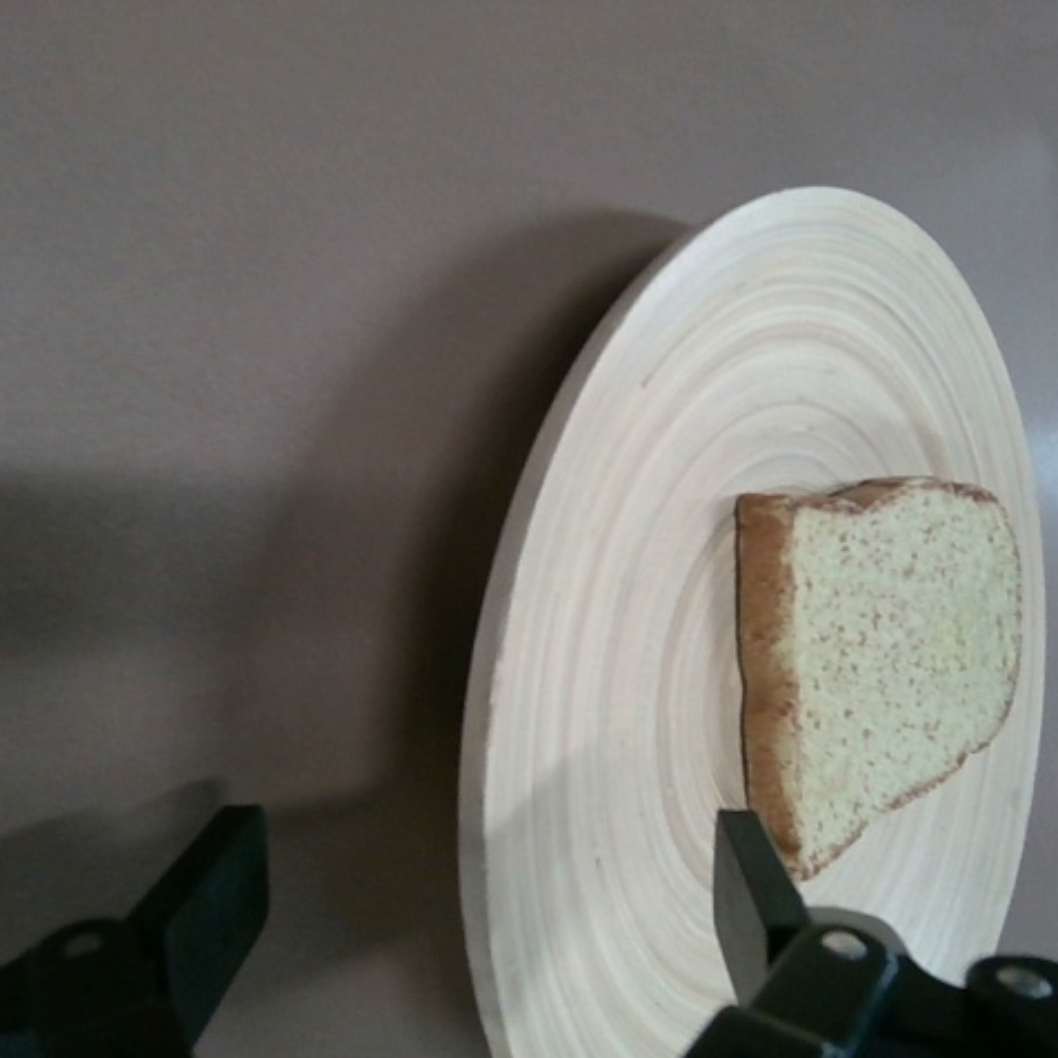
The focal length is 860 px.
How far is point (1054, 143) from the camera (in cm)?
49.5
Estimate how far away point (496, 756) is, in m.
0.162
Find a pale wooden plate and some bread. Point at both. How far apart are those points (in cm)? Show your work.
Pale wooden plate: pixel (805, 350), depth ≈ 26.2 cm
Bread: pixel (879, 587), depth ≈ 28.1 cm
Difference in the image plane ≈ 7.9 cm
Depth difference = 28.1 - 26.2 = 1.9 cm
Distance = √(difference in the image plane² + depth difference²) = √(7.9² + 1.9²) = 8.1 cm
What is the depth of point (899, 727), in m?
0.293
